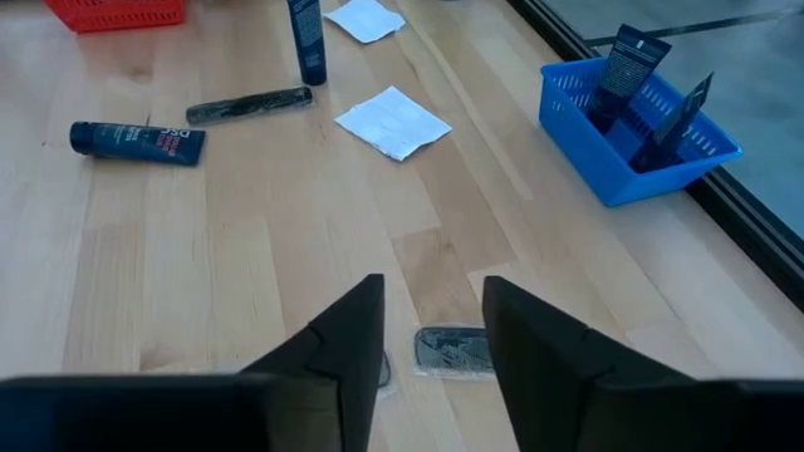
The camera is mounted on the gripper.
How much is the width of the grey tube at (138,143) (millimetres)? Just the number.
30
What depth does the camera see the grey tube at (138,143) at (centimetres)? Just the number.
35.9
